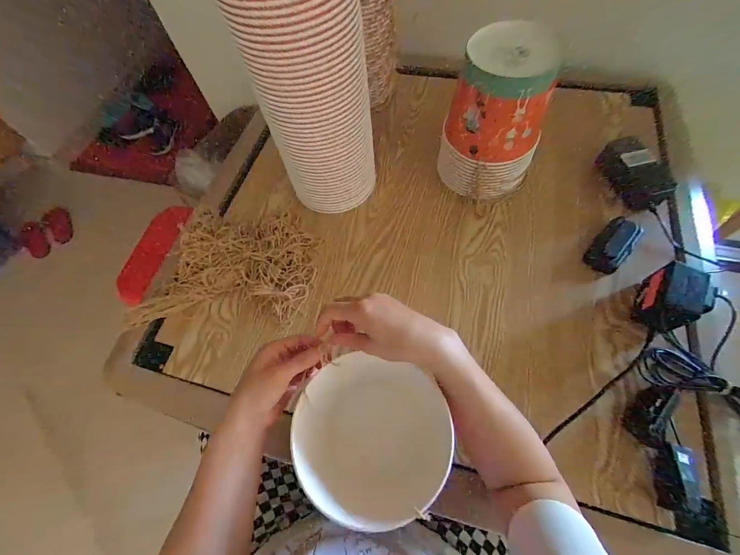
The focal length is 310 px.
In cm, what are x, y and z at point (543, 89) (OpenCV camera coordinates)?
(22.9, -24.9, 41.7)

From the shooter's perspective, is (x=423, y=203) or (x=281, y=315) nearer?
(x=281, y=315)

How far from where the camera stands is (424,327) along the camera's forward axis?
0.307 m

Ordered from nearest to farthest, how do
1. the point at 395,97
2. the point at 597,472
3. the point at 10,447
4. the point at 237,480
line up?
the point at 237,480
the point at 597,472
the point at 10,447
the point at 395,97

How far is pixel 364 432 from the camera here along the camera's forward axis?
444 millimetres

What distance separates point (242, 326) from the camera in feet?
1.681

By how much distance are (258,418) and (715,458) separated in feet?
1.804

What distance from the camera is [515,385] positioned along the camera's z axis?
0.446 metres

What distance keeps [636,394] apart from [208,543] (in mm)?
524

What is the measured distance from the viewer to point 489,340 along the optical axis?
0.477 meters

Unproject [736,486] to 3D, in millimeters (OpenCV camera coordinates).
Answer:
(441, 251, 379)

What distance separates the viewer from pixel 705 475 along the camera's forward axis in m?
0.376

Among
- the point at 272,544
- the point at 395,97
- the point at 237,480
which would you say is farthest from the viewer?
the point at 395,97

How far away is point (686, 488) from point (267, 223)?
679mm

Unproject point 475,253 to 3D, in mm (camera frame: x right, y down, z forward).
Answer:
(182, -42, 541)

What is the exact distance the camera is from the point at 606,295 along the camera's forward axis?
1.611 feet

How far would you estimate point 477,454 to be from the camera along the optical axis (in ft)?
1.163

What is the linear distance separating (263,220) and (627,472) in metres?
0.649

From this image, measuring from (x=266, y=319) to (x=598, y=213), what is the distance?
0.598 metres

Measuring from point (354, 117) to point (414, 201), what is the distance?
18.4 centimetres

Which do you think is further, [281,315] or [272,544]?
[281,315]

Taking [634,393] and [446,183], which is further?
[446,183]

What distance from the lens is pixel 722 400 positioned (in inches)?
16.11
